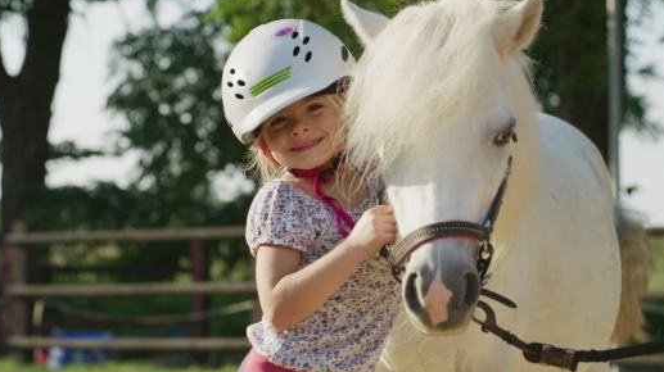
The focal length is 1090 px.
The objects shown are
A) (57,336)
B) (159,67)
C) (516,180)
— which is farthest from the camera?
(159,67)

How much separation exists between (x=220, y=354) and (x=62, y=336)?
5.61 ft

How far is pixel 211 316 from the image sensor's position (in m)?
10.4

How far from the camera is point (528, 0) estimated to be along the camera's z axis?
244 centimetres

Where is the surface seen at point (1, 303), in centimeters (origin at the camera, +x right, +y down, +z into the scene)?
(-410, 146, 1364)

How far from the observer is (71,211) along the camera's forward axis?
48.2 feet

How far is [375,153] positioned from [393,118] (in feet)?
0.31

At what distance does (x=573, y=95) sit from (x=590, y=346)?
259 inches

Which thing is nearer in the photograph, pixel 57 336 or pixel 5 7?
pixel 57 336

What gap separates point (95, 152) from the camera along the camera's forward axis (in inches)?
621

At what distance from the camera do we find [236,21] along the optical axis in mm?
9752

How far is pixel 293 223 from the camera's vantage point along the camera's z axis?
7.50 ft

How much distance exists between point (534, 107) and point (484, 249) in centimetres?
53

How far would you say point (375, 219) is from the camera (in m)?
2.17

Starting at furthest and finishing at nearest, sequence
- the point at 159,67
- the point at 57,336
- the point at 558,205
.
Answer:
the point at 159,67 > the point at 57,336 > the point at 558,205

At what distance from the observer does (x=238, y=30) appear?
9642 millimetres

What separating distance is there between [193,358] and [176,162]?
4.41 m

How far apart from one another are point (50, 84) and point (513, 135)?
14.7 metres

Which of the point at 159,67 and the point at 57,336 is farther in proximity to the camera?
the point at 159,67

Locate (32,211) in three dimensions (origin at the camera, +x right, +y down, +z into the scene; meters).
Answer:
(-4.03, 0.34, 14.77)

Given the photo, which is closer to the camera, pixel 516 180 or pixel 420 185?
pixel 420 185

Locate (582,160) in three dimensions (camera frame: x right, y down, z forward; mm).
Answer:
(955, -95, 4123)

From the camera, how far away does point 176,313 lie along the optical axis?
49.2 feet
